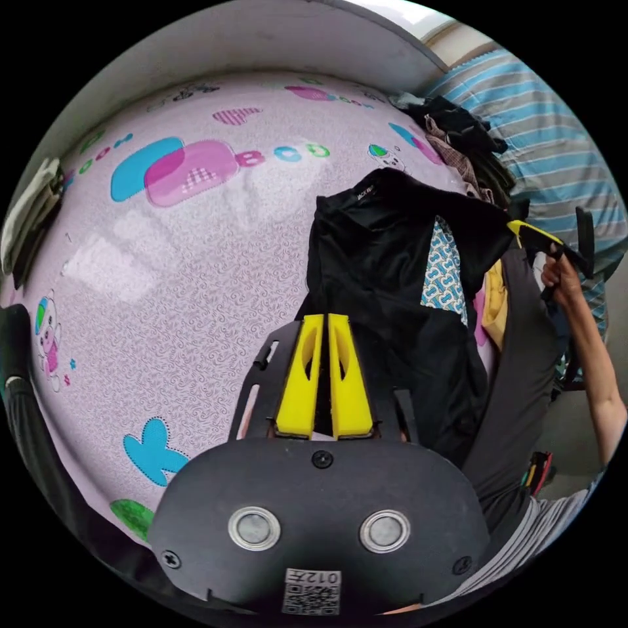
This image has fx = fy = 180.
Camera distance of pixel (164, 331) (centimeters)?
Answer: Estimated at 16.9 cm.
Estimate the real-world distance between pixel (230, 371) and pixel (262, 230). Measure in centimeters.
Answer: I get 17.4 cm.
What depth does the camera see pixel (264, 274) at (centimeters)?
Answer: 21.2 cm or so.
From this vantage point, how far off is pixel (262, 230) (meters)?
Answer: Its depth is about 0.218 m.
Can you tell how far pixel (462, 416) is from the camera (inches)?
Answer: I'd estimate 8.5 in.
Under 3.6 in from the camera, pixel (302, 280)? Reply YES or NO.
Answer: NO
